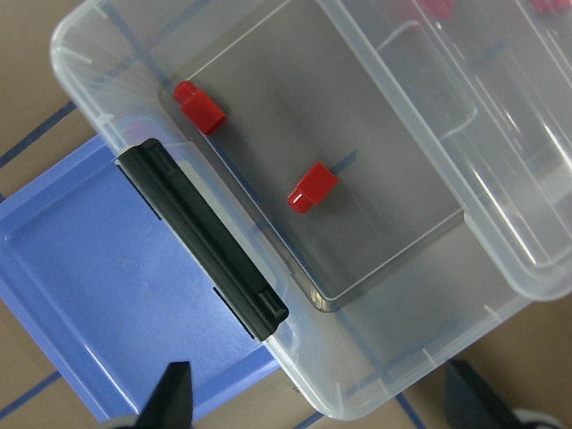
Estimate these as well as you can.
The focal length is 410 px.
Tell me the horizontal and vertical moves to align the end effector with the red block at <203, 112>. I need it in millimeters. Return JSON. Count right and down as positive.
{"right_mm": -103, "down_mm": -138}
Range to the red block at <203, 112>, in millimeters? Return JSON.
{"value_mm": 438}
